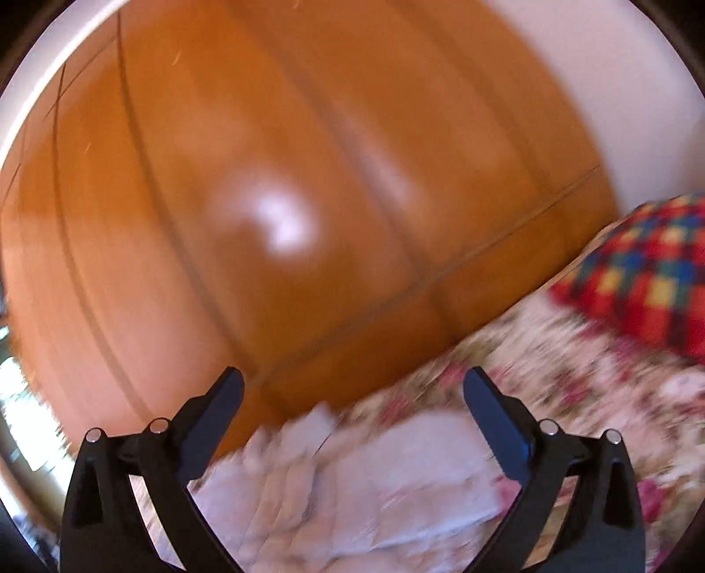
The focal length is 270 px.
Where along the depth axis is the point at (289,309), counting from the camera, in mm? 527 mm.
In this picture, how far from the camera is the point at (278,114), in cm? 46.3 cm.
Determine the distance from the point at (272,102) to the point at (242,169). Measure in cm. 16.6 cm.
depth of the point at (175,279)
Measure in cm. 49.3 cm.
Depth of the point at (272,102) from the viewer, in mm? 457 mm.
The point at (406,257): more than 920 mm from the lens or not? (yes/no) No.
